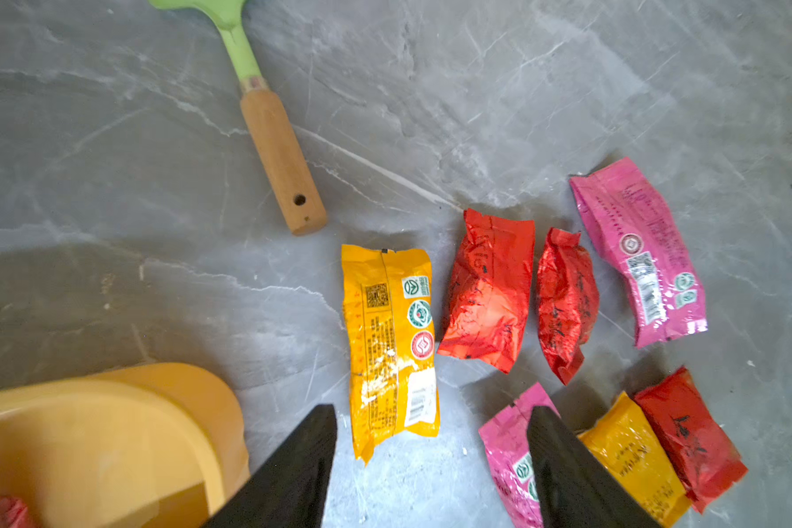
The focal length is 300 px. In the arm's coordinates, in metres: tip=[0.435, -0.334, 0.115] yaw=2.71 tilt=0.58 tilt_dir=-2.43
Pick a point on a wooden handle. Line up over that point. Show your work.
Wooden handle: pixel (275, 148)
Going straight down, the gripper lands at: (392, 358)
Gap right in the picture ≈ -0.066 m
Gap up in the picture ≈ 0.112 m
Picture right, in the arm's axes = (cos(yaw), sin(yaw)) = (cos(2.71), sin(2.71)) = (-0.908, 0.418)
Picture up, in the arm's axes = (-sin(yaw), cos(yaw)) = (-0.418, -0.908)
Move = gap right × picture right + gap up × picture up = -0.066 × (-0.908, 0.418) + 0.112 × (-0.418, -0.908) = (0.013, -0.129) m
New position = tip + move = (0.435, -0.334) + (0.013, -0.129) = (0.448, -0.463) m
Distance to move = √(0.013² + (-0.129)²) = 0.130 m
Lined up before the move (within 0.02 m)? 0.130 ≥ 0.02, so no
